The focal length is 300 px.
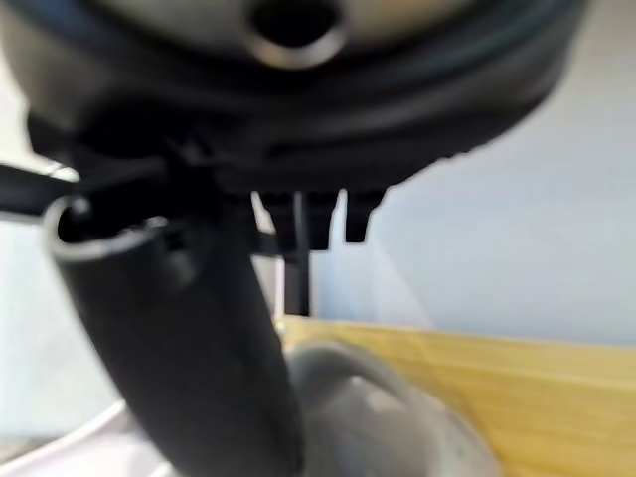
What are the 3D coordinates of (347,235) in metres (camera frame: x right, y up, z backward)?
(0.013, 0.006, -0.123)

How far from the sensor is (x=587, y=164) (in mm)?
211

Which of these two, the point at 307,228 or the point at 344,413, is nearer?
the point at 307,228

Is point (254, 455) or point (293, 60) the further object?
point (254, 455)

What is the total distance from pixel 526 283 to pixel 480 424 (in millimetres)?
105

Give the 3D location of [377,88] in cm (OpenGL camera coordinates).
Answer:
(1.0, 2.5, -4.7)

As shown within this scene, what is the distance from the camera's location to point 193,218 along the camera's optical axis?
6.3 cm

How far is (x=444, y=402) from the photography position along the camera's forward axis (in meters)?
0.20

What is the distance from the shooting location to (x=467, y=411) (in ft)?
0.64

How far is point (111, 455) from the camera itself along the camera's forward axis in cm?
15.4

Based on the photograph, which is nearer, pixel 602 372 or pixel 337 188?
pixel 337 188

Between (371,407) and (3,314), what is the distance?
0.56 m

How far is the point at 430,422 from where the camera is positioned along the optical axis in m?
0.15

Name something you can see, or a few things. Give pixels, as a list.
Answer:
- slipper (379,416)

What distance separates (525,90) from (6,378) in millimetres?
646

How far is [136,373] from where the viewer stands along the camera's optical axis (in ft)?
0.22

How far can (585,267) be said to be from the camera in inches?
7.90
